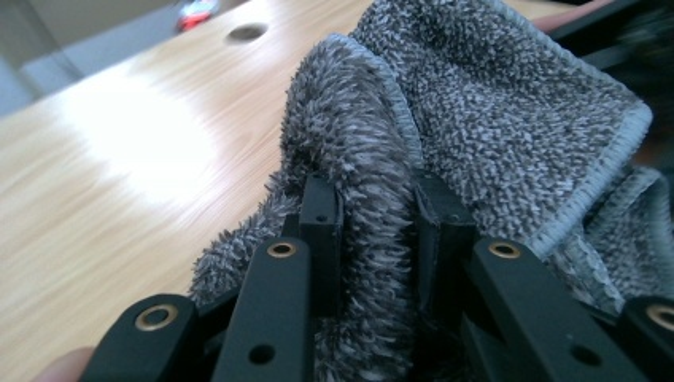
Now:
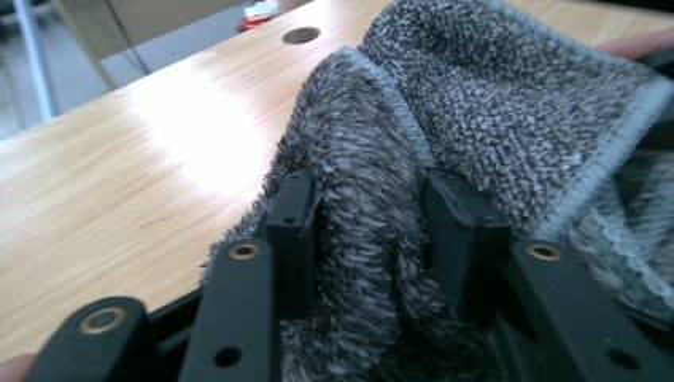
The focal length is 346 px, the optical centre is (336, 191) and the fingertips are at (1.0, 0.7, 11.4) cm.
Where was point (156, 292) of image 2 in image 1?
[116, 306]
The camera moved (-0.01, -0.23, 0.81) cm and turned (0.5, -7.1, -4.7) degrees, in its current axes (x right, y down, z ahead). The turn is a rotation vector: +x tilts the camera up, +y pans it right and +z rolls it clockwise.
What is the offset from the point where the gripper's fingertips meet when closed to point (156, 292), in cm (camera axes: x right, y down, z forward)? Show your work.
In image 1: (116, 306)
Lens distortion: small
Corrected for the turn = (116, 306) rotated by (-0.5, 7.1, 4.7) degrees = (164, 286)
Disparity in x = 164 − 156 = 8 px, too small to triangulate
Depth ≈ 21.8 cm
Right of the camera = (x − centre x) × depth / focal length = (156 − 336) × 21.8 / 346 = -11.3 cm
Down from the camera = (y − centre y) × depth / focal length = (292 − 191) × 21.8 / 346 = 6.4 cm
Offset = (right, down, depth) − fingertips = (-11.3, 6.4, 21.8) − (1.0, 0.7, 11.4) = (-12.3, 5.7, 10.4) cm
Between the fingers? no
